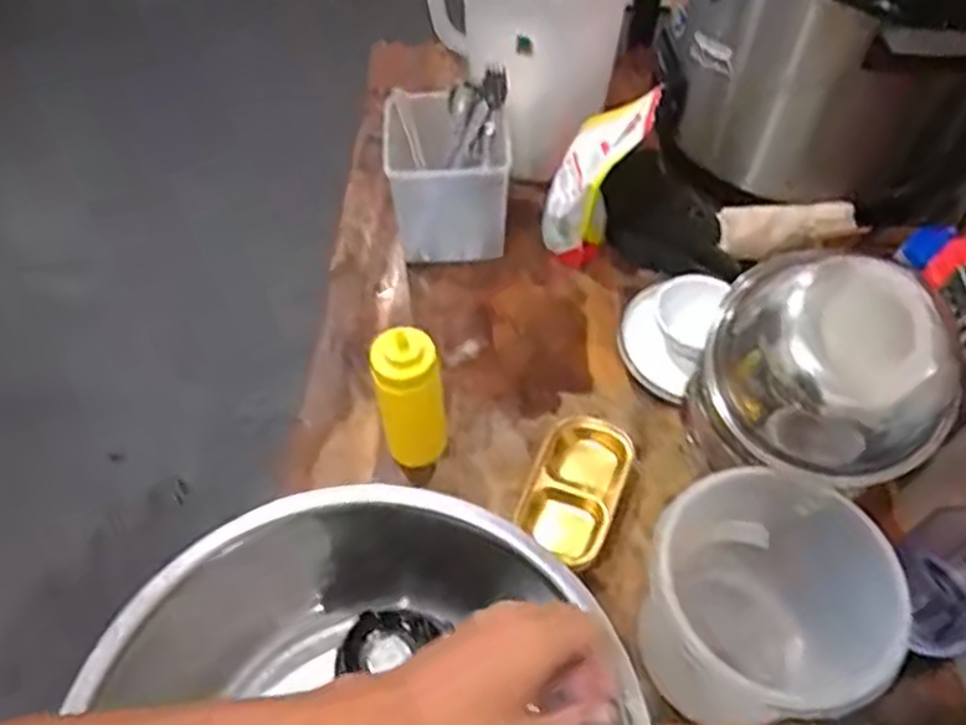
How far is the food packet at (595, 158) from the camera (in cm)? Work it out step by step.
Endpoints: (655, 86), (575, 267)
Actual size ≈ 22.7 cm
Size in pixels = √((655 - 575)² + (267 - 86)²) = 198 px
Focal length ≈ 790 px
Distance = focal length × actual size / size in pixels = 790 × 22.7 / 198 = 90.6 cm
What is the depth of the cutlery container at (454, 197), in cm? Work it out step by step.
Endpoints: (444, 90), (444, 263)
Actual size ≈ 20.2 cm
Size in pixels = 263 - 90 = 173 px
Distance = focal length × actual size / size in pixels = 790 × 20.2 / 173 = 92.2 cm
